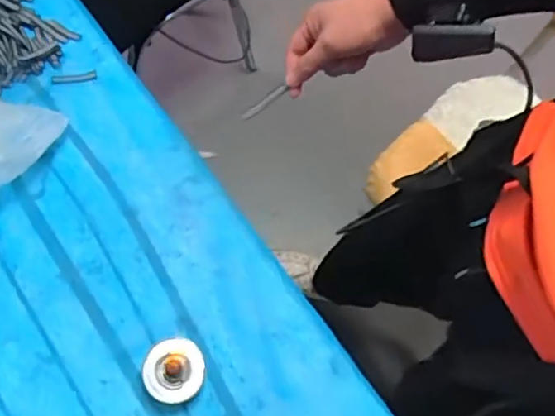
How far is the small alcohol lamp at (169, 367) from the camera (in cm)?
62.1
